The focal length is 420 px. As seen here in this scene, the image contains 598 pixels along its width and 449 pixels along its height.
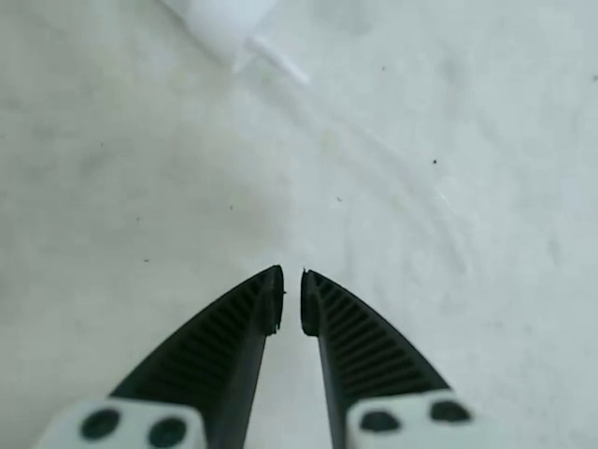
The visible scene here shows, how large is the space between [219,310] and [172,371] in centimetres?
2.4

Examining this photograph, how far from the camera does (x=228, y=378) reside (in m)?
0.089

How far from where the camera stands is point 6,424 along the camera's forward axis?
17.2cm

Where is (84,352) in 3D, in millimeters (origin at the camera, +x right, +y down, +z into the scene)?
(-85, 48, 161)

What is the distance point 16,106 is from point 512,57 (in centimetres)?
15.4

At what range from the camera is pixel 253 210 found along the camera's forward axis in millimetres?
142

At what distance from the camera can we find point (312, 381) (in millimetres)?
164

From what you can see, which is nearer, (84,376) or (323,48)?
(323,48)

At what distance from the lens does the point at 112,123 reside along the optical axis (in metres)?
0.135

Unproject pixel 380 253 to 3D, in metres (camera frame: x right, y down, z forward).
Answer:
(0.026, 0.010, 0.146)

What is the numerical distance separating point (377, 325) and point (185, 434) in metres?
0.053

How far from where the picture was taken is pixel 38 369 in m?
0.164

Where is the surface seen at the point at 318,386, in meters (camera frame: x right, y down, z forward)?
(0.004, 0.063, 0.164)

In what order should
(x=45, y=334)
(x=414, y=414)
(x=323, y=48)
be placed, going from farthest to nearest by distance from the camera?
(x=45, y=334) → (x=323, y=48) → (x=414, y=414)

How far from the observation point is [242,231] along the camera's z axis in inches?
5.70

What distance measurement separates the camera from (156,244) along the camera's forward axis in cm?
14.7

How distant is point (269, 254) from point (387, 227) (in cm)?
4.2

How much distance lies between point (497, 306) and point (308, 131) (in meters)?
0.092

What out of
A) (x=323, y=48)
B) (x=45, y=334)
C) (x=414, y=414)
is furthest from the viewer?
(x=45, y=334)

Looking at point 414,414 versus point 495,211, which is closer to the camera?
point 414,414

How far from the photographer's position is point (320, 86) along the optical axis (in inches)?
5.11

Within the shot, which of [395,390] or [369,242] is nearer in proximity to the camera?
[395,390]

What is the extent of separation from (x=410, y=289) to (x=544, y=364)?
0.061 meters
